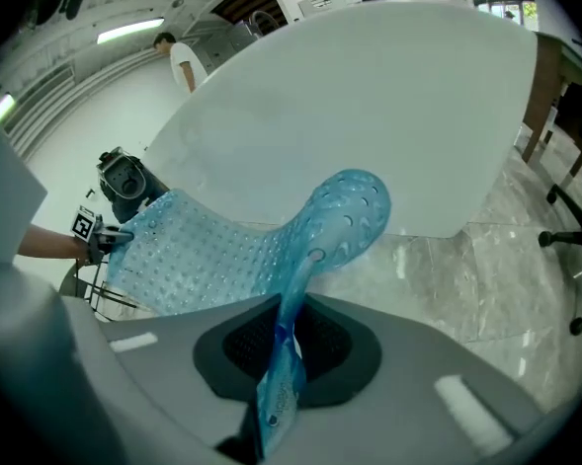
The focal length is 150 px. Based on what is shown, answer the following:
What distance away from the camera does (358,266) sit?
46.3 cm

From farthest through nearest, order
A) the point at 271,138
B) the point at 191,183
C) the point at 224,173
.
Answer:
1. the point at 191,183
2. the point at 224,173
3. the point at 271,138

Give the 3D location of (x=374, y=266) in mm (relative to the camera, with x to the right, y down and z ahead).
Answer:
(266, 111, 442)

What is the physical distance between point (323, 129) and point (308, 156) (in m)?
0.073

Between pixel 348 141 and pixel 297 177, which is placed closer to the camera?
pixel 348 141

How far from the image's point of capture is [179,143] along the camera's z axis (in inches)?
14.75

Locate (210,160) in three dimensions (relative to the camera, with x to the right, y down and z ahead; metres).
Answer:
(-0.256, -0.226, 0.412)

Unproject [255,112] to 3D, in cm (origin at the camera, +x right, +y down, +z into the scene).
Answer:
(-7.3, -24.0, 24.3)

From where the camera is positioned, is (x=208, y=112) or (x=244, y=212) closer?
(x=208, y=112)

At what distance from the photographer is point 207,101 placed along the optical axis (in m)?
0.235

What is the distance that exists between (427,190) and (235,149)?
0.487 m

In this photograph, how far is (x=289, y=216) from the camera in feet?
1.879

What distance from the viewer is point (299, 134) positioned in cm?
26.7

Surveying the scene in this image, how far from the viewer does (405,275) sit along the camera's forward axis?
38.8 cm

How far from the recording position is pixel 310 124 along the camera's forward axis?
241mm

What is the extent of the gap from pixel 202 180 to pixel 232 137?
306 millimetres

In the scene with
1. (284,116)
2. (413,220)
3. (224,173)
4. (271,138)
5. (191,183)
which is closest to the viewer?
(284,116)

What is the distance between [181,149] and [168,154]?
11.3cm

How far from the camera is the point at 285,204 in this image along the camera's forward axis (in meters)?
0.510

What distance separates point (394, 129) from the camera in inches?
7.60

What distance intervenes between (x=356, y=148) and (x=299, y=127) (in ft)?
0.389

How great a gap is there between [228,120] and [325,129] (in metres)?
0.218

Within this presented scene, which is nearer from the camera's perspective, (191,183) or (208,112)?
(208,112)
